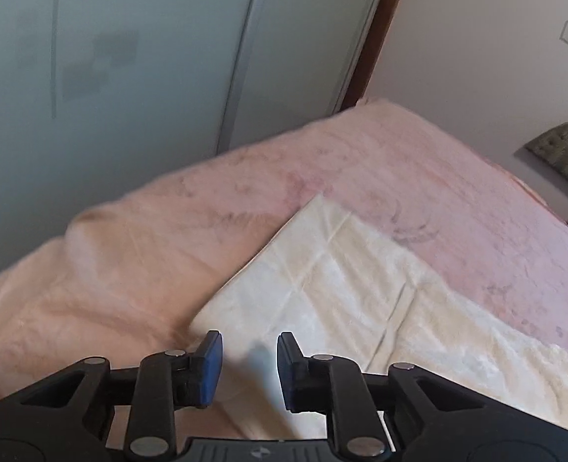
Find the plush pink blanket and give the pixel. If it isn't there, say None. Answer: <115, 278>
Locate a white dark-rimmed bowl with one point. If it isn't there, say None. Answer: None
